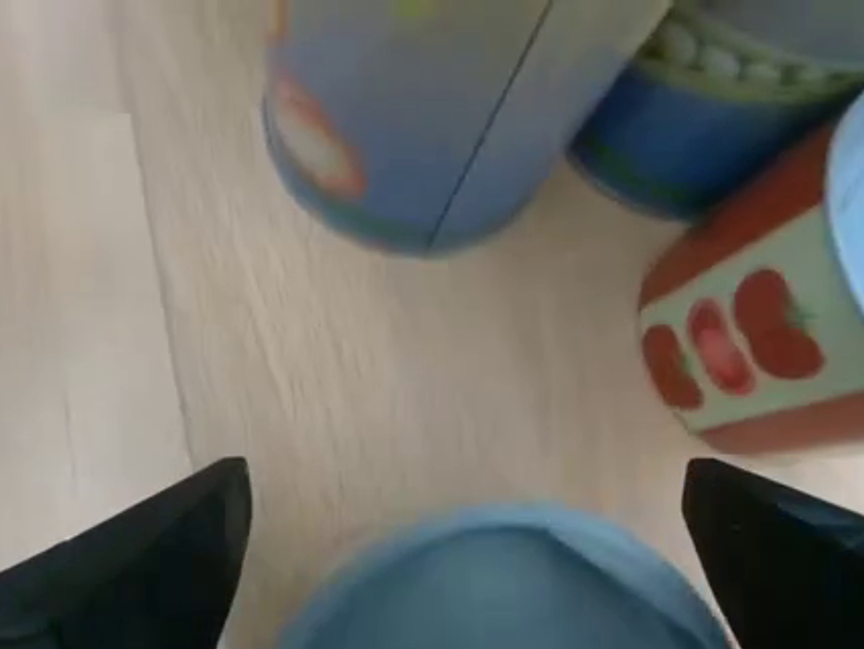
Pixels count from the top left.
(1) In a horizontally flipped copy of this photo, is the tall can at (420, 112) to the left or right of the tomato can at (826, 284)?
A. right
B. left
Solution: A. right
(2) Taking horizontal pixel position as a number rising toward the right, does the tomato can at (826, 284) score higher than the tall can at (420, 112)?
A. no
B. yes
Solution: B. yes
